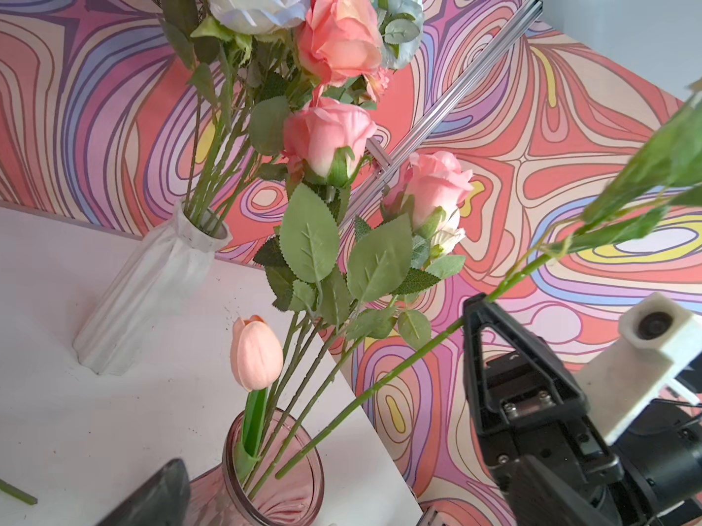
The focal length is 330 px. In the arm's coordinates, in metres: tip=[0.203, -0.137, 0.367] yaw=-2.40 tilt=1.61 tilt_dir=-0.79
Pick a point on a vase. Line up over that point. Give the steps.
Vase: pixel (165, 272)
Where the gripper would land: below the image
Gap right in the image ≈ -0.114 m
Gap up in the image ≈ 0.286 m
Image right, in the arm's axes = (cos(yaw), sin(yaw)) = (cos(-2.40), sin(-2.40)) = (-0.737, -0.675)
Image up, in the arm's axes = (-sin(yaw), cos(yaw)) = (0.675, -0.737)
Move = gap right · image right + gap up · image up = -0.114 · (-0.737, -0.675) + 0.286 · (0.675, -0.737) = (0.277, -0.134) m
New position = tip + move = (0.203, -0.137) + (0.277, -0.134) = (0.480, -0.271) m
Length of the move = √(0.277² + (-0.134)²) = 0.308 m
Lined up before moving (within 0.02 m)? 0.308 ≥ 0.02, so no
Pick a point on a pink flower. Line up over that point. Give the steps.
Pink flower: pixel (339, 35)
Where the gripper would land: below the image
Gap right in the image ≈ -0.105 m
Gap up in the image ≈ 0.209 m
Image right, in the arm's axes = (cos(yaw), sin(yaw)) = (cos(-2.40), sin(-2.40)) = (-0.737, -0.675)
Image up, in the arm's axes = (-sin(yaw), cos(yaw)) = (0.675, -0.737)
Move = gap right · image right + gap up · image up = -0.105 · (-0.737, -0.675) + 0.209 · (0.675, -0.737) = (0.218, -0.083) m
New position = tip + move = (0.203, -0.137) + (0.218, -0.083) = (0.421, -0.220) m
Length of the move = √(0.218² + (-0.083)²) = 0.233 m
Lined up before moving (within 0.02 m)? 0.233 ≥ 0.02, so no
